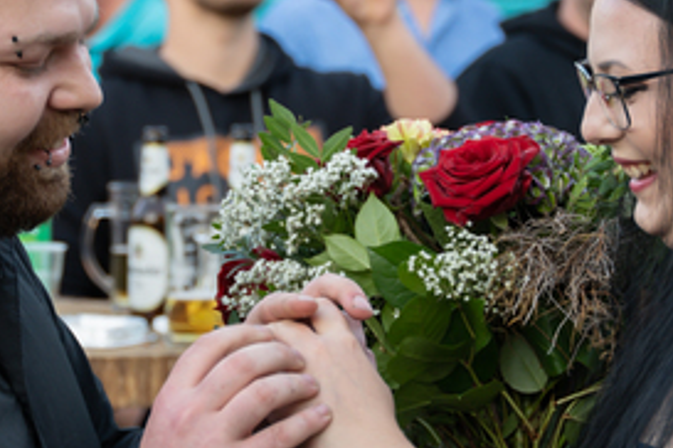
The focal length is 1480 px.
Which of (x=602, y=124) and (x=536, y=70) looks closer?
(x=602, y=124)

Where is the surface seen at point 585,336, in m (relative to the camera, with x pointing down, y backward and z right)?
(0.15, -1.93, 0.32)

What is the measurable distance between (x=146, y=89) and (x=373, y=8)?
2.84 ft

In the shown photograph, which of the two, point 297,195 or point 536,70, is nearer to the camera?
point 297,195

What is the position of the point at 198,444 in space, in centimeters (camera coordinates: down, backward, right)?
(26, -172, -16)

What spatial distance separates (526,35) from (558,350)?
3.18m

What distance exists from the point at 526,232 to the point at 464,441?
0.32 meters

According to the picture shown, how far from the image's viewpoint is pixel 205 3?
4.50 m

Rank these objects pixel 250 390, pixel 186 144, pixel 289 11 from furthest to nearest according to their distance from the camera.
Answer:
1. pixel 289 11
2. pixel 186 144
3. pixel 250 390

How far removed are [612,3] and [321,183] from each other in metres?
0.48

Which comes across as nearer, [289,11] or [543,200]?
[543,200]

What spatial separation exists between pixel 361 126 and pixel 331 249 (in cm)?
235

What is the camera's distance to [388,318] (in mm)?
1954

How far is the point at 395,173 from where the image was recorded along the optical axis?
2.12 meters

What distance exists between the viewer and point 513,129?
2.08 meters

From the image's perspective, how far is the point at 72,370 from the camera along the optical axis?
2.16 meters

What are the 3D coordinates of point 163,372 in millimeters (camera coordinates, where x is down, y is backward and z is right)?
(346, -3440, -400)

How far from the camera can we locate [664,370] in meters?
1.67

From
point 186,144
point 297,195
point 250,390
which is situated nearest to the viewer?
point 250,390

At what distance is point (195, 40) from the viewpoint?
4.45m

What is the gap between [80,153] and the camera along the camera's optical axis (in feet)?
14.0

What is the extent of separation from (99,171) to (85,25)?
7.91 feet

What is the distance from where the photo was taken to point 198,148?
4.23 m
